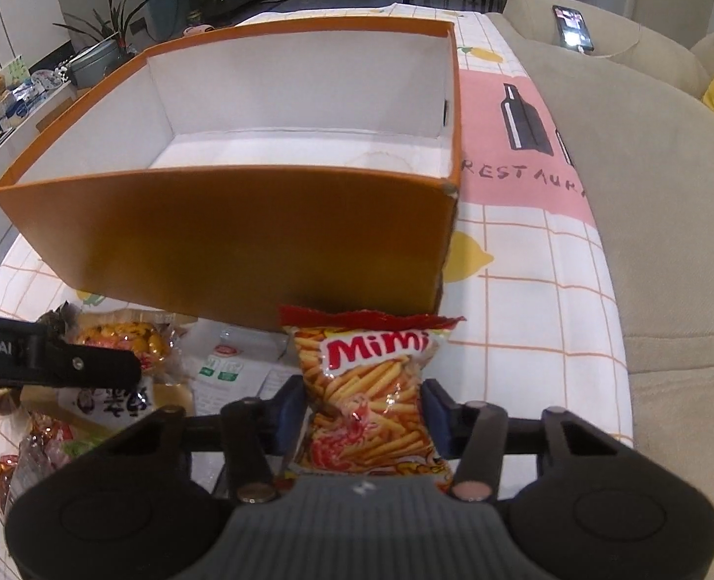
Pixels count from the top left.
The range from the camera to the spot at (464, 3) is 97.9 inches.
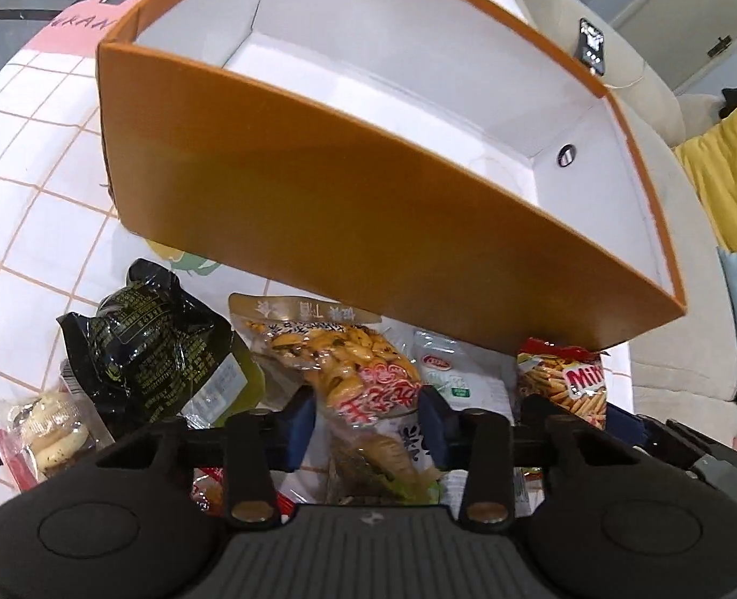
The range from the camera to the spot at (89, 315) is 6.2 inches.
